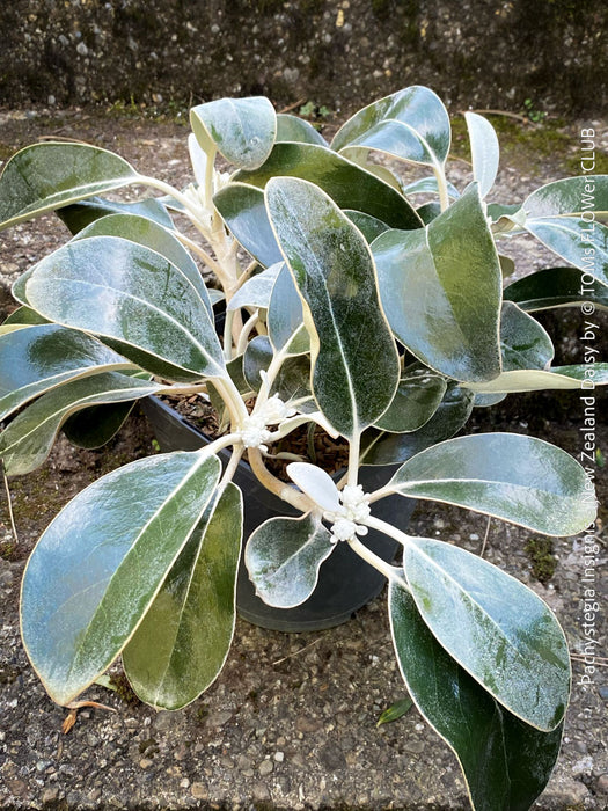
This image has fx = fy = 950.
Operator: Which object, the thick oval leaf at <336, 305> or the plant stem at <276, 482>, has more distance to the camera?
Robot: It would be the plant stem.
Operator: Distance of the black plastic pot at <261, 506> relative to the spot at <15, 195>? Measure in cm.
Robot: I'd say 24.1 cm.
Operator: Is it more than 140 cm from the camera to the black plastic pot?
Robot: no
Operator: How far from the camera would you say the spot at <143, 539> is? Measure in cm.
Robot: Around 45.4 cm.
Operator: How far does the camera sit from the spot at <603, 545>? Measure in cm.
Robot: 75.9 cm from the camera.
Operator: I need to know: is the spot at <21, 384> over 27 cm from the camera?
Robot: yes
